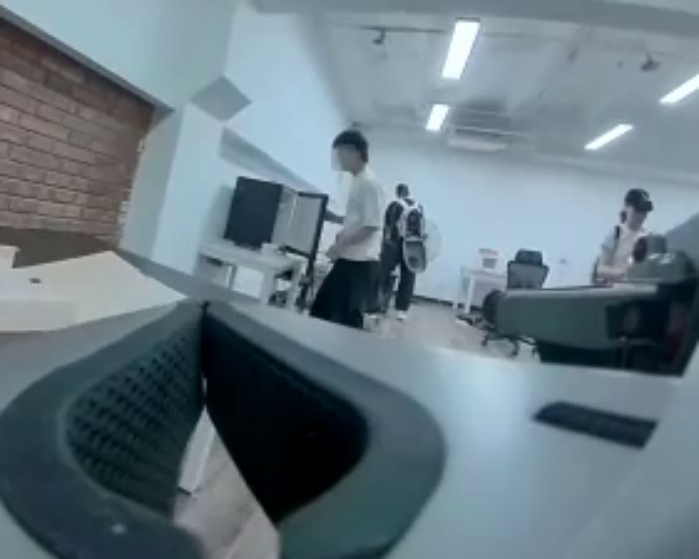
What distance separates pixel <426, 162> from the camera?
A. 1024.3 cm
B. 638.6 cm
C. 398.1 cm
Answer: B
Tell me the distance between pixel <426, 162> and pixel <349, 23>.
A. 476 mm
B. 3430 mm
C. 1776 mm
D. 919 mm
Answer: B
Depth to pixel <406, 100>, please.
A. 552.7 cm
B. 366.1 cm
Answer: A
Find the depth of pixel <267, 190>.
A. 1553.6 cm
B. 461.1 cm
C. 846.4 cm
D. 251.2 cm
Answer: D
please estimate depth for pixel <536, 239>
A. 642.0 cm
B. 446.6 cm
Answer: A
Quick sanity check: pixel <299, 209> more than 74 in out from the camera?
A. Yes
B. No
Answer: A
